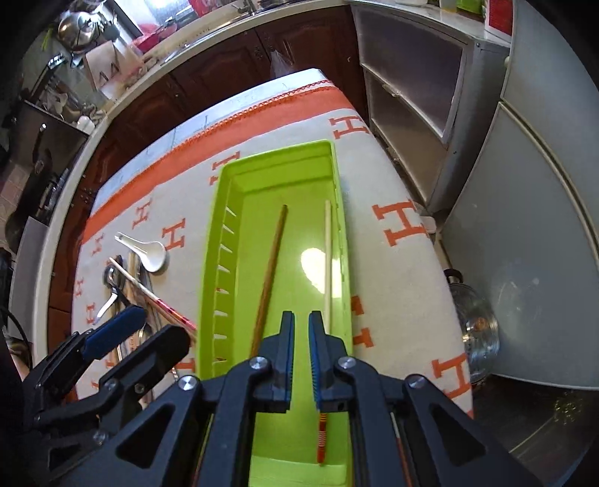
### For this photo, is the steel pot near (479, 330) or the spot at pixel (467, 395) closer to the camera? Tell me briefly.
I'd say the spot at pixel (467, 395).

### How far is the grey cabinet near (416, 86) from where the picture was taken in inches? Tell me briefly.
Somewhere near 17.6 in.

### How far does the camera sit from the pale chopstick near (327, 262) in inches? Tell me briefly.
The pale chopstick near (327, 262) sits about 7.7 in away.

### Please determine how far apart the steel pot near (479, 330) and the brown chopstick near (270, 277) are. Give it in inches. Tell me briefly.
Roughly 21.0 in.

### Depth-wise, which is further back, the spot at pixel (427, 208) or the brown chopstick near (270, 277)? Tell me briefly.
That's the spot at pixel (427, 208).

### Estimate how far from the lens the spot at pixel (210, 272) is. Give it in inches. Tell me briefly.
About 7.2 in from the camera.

